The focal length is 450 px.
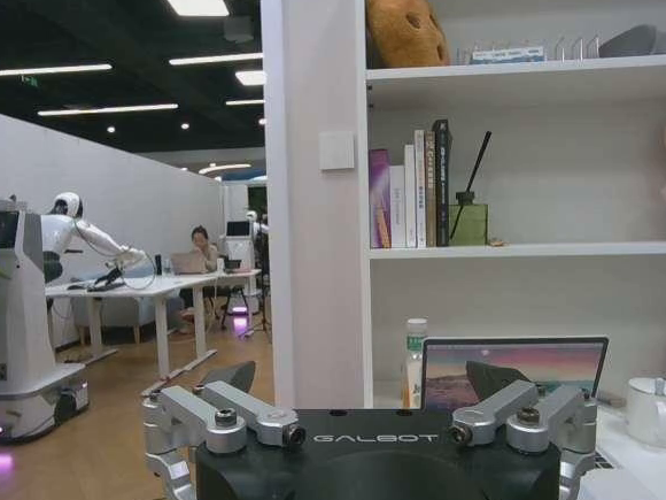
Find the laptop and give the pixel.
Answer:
(449, 370)

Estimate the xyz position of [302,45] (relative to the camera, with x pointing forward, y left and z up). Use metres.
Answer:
(1.136, 0.075, 0.506)

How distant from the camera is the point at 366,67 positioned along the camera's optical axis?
0.955 metres

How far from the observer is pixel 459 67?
33.79 inches

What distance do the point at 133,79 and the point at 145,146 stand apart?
89.0 cm

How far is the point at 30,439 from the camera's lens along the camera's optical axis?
2.466 metres

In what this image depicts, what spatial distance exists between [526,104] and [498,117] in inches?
2.62

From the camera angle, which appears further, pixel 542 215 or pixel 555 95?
pixel 542 215

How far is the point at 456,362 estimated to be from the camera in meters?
0.753

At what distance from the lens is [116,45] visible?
15.932ft

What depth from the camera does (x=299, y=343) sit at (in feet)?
3.862

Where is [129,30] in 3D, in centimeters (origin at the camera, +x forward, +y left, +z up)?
(476.5, 211.5, 227.6)

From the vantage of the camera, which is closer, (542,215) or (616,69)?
(616,69)

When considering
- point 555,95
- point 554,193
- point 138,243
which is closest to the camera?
point 555,95

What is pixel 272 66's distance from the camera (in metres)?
1.137

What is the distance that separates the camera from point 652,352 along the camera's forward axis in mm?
1075

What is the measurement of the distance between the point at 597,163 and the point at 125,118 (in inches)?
248.15

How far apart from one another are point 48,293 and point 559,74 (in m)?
3.471
